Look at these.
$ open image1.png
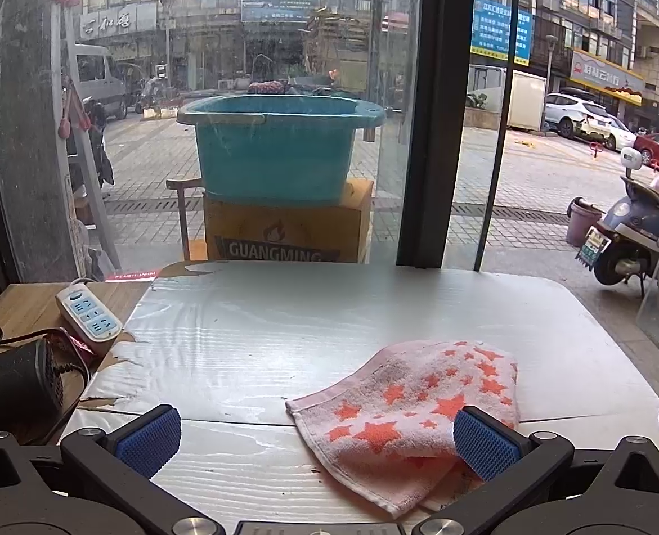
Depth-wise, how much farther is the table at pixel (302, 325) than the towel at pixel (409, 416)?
about 16.7 cm

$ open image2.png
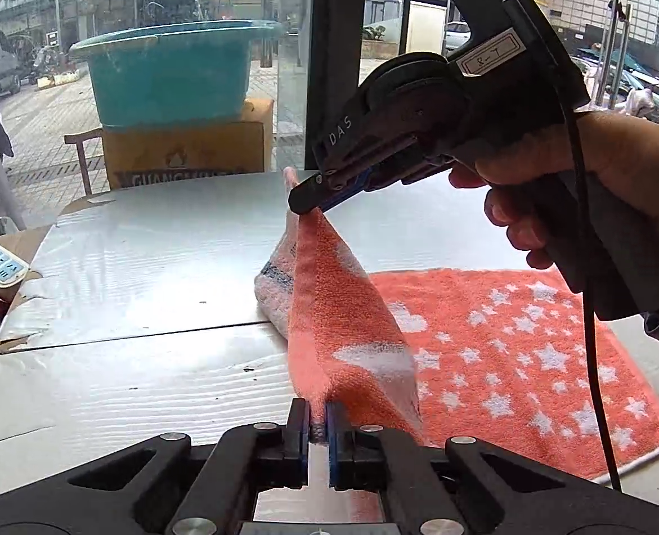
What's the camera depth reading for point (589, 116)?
about 14.8 cm

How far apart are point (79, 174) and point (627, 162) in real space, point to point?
about 74.3 cm

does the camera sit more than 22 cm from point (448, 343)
yes

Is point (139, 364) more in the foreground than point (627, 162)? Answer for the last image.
no

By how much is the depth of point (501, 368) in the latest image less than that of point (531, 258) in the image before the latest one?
244.8 cm

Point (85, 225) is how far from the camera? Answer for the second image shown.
about 47.3 cm

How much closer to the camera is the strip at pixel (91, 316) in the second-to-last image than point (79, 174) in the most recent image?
11.9 cm

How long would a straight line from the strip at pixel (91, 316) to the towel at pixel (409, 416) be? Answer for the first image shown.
about 43.0 cm

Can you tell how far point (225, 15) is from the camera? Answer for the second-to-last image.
about 52.7 cm

